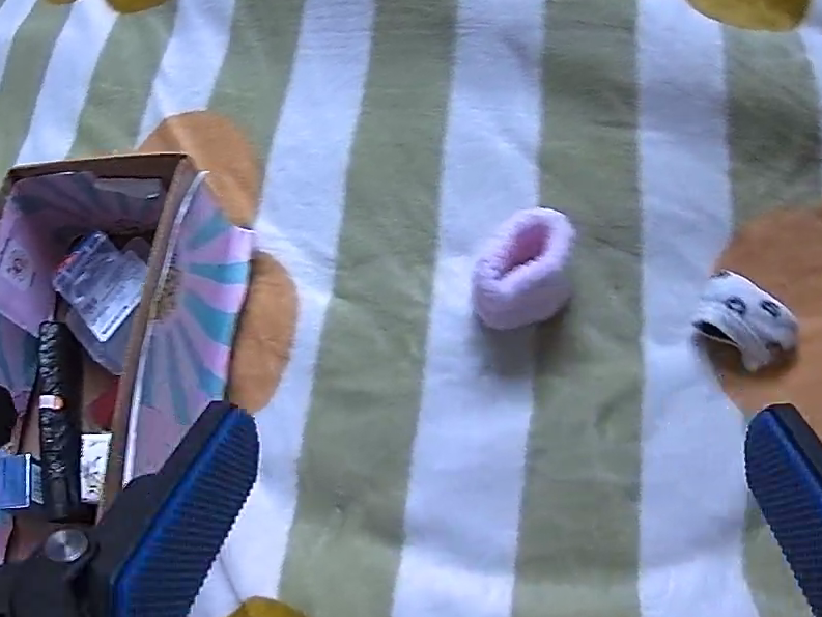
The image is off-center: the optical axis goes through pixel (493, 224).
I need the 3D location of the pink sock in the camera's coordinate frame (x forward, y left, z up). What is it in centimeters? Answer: (37.3, -1.7, -1.9)
